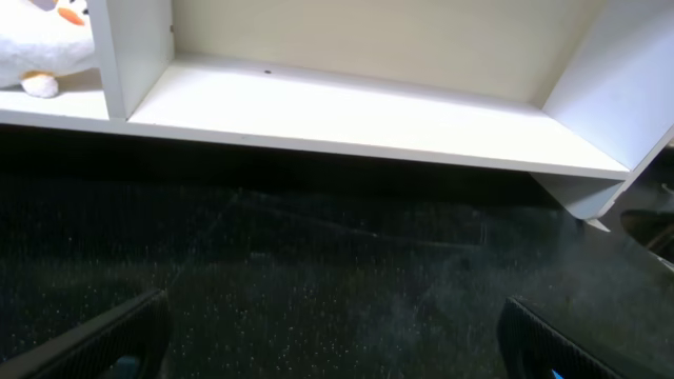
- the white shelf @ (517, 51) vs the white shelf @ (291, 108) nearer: The white shelf @ (291, 108)
